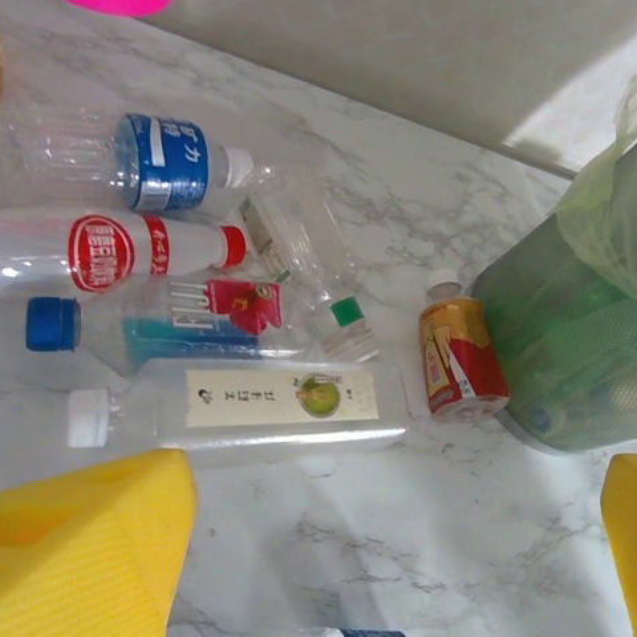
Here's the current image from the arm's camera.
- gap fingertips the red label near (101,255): 27.4cm
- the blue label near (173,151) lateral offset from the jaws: 15.3cm to the left
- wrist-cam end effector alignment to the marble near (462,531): 5.0cm to the right; 27.9cm down
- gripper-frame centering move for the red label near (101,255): 17.4cm to the left; 4.4cm down
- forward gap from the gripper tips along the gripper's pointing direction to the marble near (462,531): 20.6cm
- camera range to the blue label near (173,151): 34.4cm
